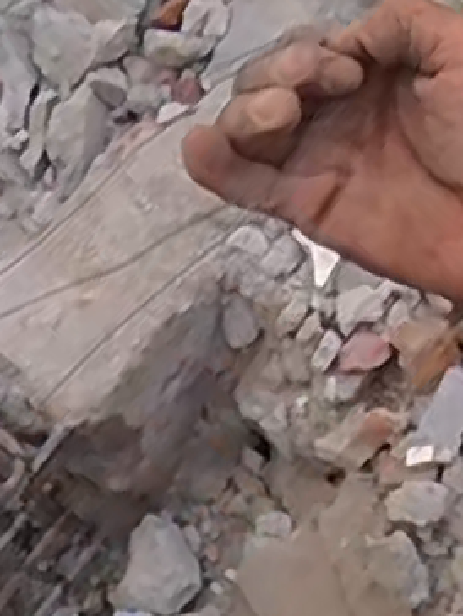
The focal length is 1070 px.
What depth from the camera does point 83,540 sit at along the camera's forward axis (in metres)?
0.88

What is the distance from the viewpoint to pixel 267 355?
2.425 ft

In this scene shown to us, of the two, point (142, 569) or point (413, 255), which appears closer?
point (413, 255)

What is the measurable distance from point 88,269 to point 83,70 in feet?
0.49

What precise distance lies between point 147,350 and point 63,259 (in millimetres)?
79

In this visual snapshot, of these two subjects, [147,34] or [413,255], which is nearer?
[413,255]

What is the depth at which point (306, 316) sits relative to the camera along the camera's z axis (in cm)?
69.9

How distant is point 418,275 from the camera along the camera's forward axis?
387 mm

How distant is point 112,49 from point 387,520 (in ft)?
1.20

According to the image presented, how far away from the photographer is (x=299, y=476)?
77.7cm

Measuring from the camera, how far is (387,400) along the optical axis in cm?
71.0

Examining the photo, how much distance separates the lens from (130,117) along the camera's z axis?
0.75m

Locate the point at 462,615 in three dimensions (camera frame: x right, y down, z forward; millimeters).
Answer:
(146, 195, 664)

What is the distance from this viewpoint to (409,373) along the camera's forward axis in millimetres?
691

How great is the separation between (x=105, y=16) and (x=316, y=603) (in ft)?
1.40

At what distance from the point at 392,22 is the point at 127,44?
400 mm

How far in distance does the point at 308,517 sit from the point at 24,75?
372mm

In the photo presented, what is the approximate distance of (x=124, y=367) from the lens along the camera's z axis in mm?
684

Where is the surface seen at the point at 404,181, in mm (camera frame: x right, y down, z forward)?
(65, -47, 395)

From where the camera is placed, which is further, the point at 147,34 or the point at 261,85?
the point at 147,34

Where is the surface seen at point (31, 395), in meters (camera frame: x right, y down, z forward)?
(-0.125, 0.055, 0.685)
